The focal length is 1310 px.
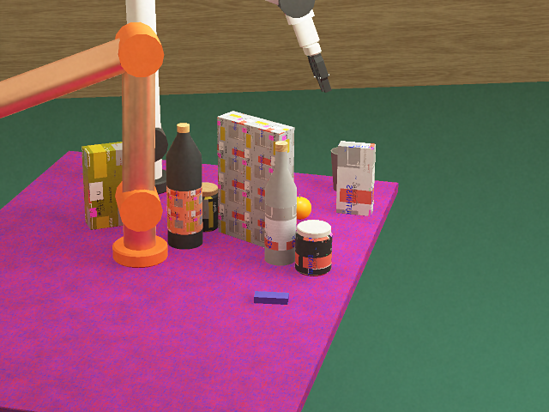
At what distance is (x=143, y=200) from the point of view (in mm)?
3087

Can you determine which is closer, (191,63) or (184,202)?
(184,202)

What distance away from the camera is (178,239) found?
3.237m

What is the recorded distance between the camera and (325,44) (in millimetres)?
6847

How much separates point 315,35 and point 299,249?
75.9 cm

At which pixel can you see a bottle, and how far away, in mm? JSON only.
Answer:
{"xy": [280, 211], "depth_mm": 3108}

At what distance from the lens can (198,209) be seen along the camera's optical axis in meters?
3.224

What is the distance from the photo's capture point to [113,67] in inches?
116.90

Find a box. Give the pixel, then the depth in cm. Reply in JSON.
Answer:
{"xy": [247, 172], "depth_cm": 321.9}

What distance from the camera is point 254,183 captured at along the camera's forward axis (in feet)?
10.550

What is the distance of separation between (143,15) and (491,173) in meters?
2.740

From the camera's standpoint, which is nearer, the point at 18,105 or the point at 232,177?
the point at 18,105

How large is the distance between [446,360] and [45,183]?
1.436 metres

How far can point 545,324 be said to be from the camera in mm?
4456

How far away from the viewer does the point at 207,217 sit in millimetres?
3325

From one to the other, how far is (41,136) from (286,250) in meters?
3.278

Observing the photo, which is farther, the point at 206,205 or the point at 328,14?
the point at 328,14

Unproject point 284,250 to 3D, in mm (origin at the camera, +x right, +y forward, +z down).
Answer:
(24, 3147, 106)

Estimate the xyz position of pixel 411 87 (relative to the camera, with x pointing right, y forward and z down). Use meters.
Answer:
(0.732, 6.989, -0.636)
